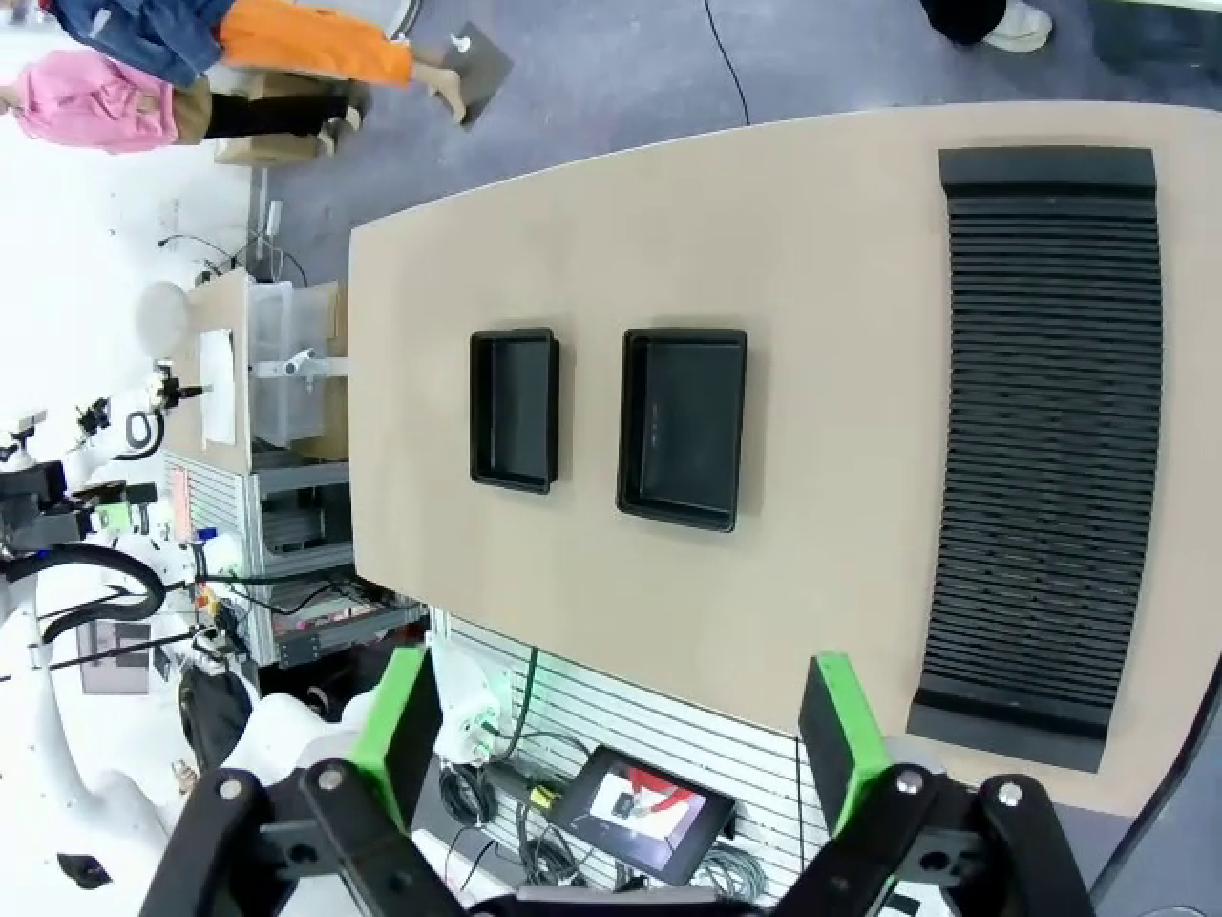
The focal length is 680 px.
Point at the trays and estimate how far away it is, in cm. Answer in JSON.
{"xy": [682, 426], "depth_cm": 68.9}
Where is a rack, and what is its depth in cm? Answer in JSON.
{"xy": [1041, 430], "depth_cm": 45.5}
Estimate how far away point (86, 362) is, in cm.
262.8
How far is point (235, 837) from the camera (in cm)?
7.8
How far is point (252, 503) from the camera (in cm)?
186.5
